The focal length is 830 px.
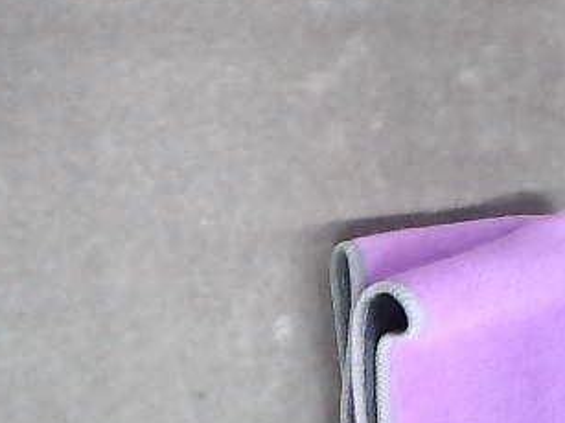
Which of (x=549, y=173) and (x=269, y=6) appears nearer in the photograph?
(x=269, y=6)

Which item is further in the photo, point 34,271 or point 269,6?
point 269,6

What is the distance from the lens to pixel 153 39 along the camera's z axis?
34.9cm

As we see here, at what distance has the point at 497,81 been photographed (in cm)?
39.4

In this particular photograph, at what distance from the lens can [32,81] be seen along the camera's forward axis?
0.33 metres

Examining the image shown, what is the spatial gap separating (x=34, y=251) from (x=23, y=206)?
17mm

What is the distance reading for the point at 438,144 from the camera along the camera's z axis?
382 millimetres

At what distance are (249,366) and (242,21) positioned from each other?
14.6 cm

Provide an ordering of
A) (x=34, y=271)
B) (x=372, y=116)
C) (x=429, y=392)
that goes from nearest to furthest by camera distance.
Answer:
1. (x=34, y=271)
2. (x=429, y=392)
3. (x=372, y=116)

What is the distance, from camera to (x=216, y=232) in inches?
13.72

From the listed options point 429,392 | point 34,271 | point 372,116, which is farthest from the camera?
point 372,116

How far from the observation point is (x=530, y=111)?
39.8cm

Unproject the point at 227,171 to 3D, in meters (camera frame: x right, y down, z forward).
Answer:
(-0.023, -0.016, 0.352)

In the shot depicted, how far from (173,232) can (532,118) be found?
0.591 ft

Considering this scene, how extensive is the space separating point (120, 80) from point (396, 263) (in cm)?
13.4

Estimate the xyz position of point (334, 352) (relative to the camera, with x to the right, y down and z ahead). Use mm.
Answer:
(22, 61, 358)

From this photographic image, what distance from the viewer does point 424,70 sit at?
384 mm

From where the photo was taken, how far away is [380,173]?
0.37 m

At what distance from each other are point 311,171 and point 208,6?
0.265 feet

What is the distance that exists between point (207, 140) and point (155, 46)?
4.3cm

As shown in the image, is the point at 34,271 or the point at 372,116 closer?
the point at 34,271

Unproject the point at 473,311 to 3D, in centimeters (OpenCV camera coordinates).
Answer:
(7.8, 4.1, 33.6)

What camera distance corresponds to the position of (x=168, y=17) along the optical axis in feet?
1.15
